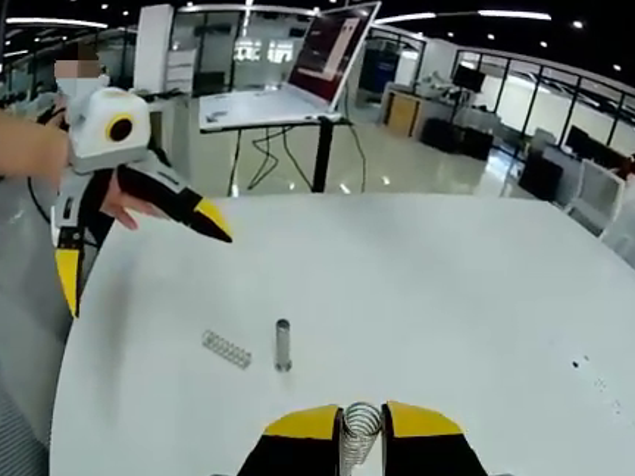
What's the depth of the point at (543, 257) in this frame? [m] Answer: 0.51 m.
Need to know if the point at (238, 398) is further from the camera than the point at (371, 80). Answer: Nope.
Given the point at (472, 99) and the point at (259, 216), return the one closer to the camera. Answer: The point at (259, 216).
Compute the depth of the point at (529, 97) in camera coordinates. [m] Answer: 3.93 m.
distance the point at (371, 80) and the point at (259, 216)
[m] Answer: 5.44 m.
